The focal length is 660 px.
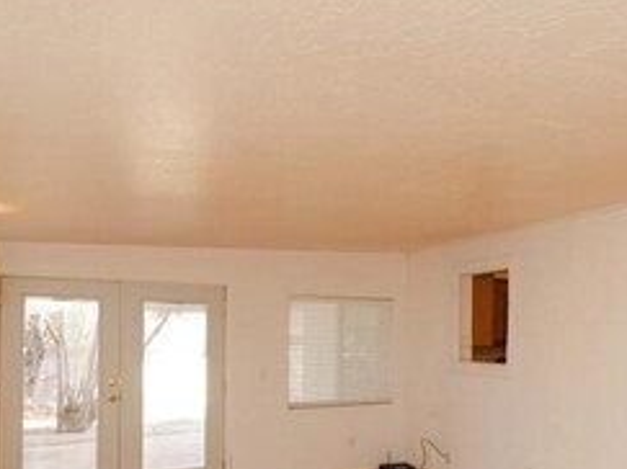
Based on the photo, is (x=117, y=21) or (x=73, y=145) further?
(x=73, y=145)

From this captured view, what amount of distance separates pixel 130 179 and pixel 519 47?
2.50 m

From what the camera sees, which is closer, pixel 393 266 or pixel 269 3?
pixel 269 3

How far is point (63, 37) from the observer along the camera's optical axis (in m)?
2.14

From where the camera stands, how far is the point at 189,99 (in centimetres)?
260

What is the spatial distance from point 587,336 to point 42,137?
3.46 meters

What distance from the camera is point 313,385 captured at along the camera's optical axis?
706 cm

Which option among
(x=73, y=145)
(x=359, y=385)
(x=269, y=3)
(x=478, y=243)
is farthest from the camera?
(x=359, y=385)

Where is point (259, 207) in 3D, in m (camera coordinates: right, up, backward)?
(-0.30, 0.14, -4.69)

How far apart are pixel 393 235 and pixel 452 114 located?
3365 mm

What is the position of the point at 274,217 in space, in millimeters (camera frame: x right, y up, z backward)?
(-223, 84, -5094)

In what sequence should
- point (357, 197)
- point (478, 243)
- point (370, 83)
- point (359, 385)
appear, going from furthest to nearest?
point (359, 385)
point (478, 243)
point (357, 197)
point (370, 83)

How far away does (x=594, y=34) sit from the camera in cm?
180

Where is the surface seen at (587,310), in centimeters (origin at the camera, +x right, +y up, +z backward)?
(198, -53, -452)

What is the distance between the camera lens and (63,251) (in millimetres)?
6511

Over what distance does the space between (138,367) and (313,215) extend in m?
2.62

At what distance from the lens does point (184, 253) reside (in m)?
6.81

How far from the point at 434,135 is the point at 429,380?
175 inches

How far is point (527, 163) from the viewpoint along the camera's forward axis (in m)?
3.23

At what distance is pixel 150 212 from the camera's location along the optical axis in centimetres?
494

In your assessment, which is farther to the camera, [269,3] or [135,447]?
[135,447]

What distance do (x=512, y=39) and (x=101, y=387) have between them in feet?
17.9

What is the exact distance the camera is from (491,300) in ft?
21.6
